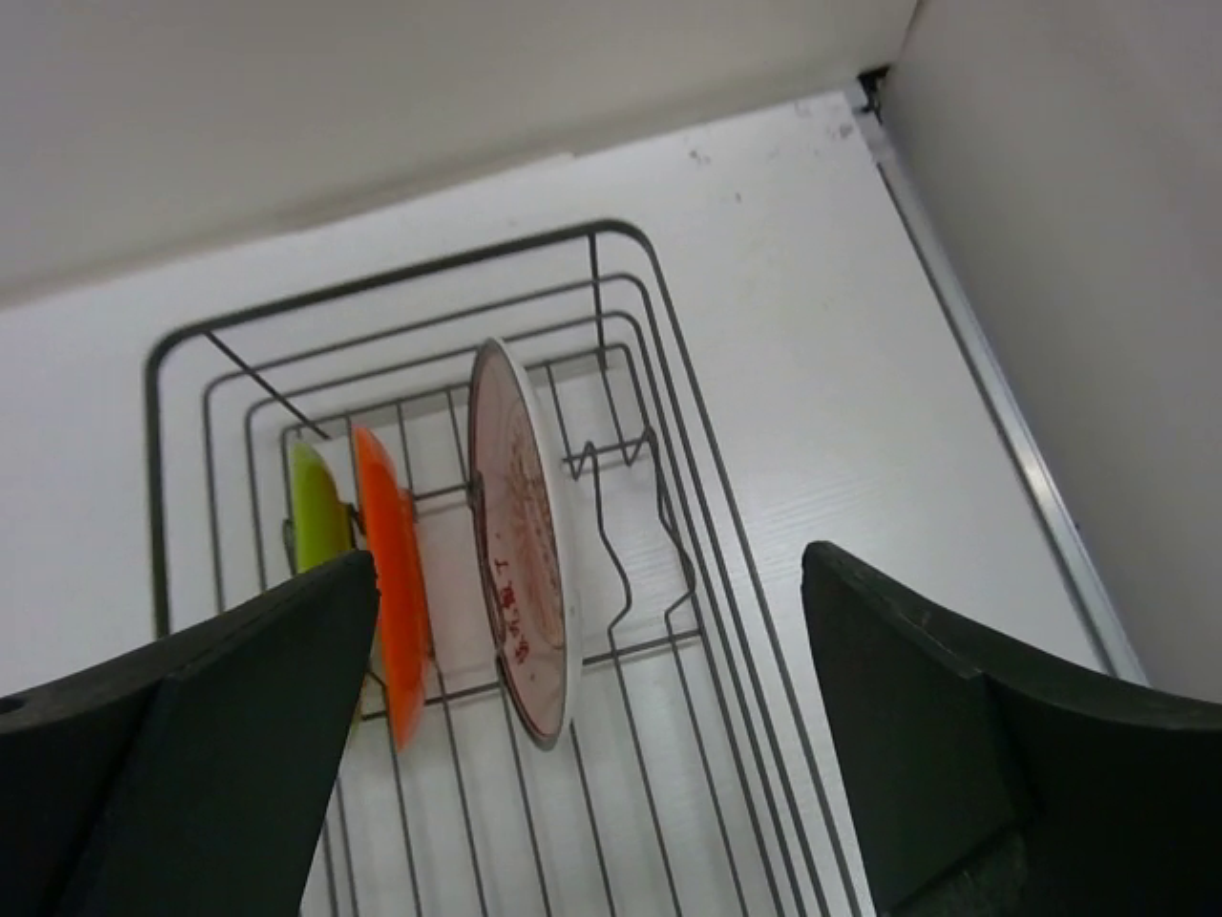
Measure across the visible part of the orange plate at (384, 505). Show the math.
Actual span ~ 12.1 cm
Opposite edges: (378, 441), (416, 721)
Span in the image = sqrt((416 - 378)**2 + (721 - 441)**2) = 283 px
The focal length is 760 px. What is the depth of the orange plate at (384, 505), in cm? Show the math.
Distance = focal length * actual span / span in the image = 760 * 12.1 / 283 = 32.5 cm
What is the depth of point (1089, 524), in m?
0.435
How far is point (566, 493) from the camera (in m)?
0.437
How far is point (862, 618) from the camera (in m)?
0.111
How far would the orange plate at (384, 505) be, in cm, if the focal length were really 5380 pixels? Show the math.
Distance = focal length * actual span / span in the image = 5380 * 12.1 / 283 = 230.0 cm
